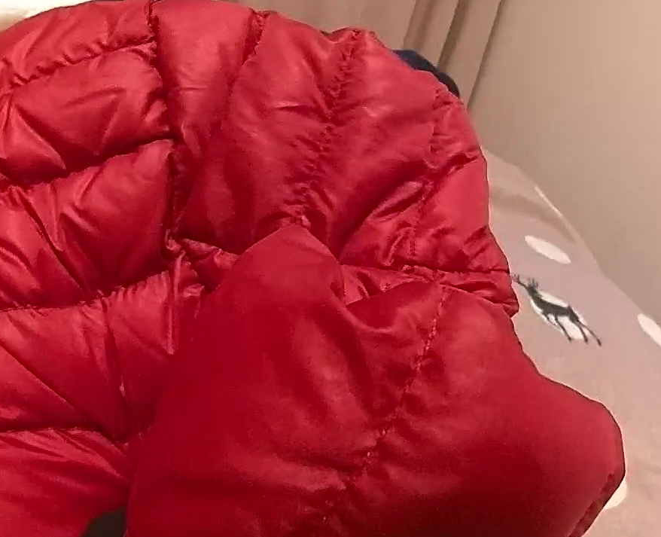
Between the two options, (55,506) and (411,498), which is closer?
(411,498)

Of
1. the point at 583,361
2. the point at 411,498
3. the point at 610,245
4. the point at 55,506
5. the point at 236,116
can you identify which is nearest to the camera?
the point at 411,498

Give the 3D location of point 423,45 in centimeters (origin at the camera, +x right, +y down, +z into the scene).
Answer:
(29.5, -69.7, 130.4)

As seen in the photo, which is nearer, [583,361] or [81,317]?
[81,317]

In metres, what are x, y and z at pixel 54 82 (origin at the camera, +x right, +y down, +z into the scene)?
(-0.066, -0.051, 0.096)

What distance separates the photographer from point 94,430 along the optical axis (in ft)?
0.30

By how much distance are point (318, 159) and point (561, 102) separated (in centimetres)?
124.8

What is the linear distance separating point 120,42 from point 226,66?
30 millimetres

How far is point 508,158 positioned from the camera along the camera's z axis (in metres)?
1.27

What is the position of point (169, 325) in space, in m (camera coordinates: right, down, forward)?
(-0.035, 0.012, 0.097)

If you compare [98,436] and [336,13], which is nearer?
[98,436]

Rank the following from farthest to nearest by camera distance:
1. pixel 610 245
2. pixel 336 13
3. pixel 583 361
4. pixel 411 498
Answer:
pixel 336 13 > pixel 610 245 > pixel 583 361 > pixel 411 498

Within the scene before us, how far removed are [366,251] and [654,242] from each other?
1.00 m

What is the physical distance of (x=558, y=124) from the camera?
1.10 m

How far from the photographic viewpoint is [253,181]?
0.330 feet

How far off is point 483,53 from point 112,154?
153.3cm

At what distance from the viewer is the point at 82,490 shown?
0.08 m

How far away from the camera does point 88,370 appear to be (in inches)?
3.57

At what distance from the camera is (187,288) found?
102 mm

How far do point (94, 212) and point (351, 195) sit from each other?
57 millimetres

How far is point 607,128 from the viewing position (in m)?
0.95

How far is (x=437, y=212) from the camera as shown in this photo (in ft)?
0.35

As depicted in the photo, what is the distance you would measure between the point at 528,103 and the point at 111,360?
4.490ft
